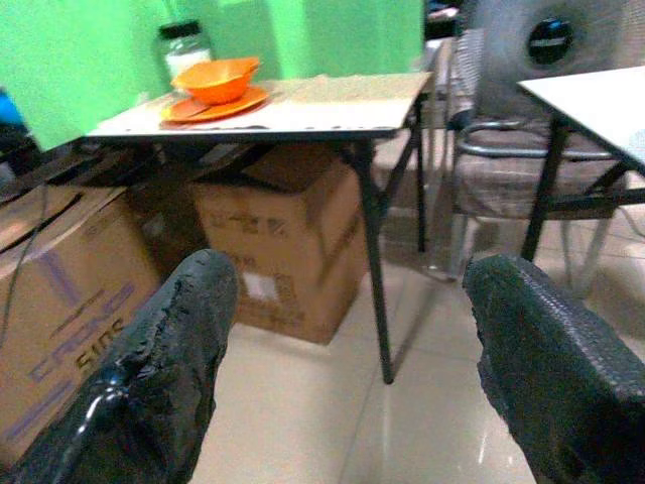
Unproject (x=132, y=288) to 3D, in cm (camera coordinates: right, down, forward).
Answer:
(-48.2, 12.9, 103.1)

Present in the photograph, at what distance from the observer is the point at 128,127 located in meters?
0.841

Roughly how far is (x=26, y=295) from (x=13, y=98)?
0.387 m

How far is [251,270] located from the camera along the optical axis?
1102mm

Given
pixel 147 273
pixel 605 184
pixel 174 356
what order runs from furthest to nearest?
pixel 147 273 > pixel 605 184 > pixel 174 356

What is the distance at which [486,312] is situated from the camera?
92 mm

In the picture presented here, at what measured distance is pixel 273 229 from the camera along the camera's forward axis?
0.975 metres

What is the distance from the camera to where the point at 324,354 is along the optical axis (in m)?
1.113

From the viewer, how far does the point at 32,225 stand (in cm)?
94.8

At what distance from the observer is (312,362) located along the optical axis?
1098 millimetres

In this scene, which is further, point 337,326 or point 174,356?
point 337,326

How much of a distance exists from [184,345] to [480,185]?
1.088 metres

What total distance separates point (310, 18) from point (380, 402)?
891 millimetres

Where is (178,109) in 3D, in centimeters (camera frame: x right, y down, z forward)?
(-30.4, -27.3, 86.1)

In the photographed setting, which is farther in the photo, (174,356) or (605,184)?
(605,184)

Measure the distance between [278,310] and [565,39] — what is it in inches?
38.25

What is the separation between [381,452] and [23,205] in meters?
1.052

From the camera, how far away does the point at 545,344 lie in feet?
0.230

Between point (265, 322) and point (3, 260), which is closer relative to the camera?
point (3, 260)

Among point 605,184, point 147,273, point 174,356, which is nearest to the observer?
point 174,356

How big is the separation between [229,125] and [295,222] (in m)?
0.277

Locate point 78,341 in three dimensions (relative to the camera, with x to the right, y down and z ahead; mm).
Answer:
(-554, 234, 920)

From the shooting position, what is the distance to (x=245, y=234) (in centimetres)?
102.8
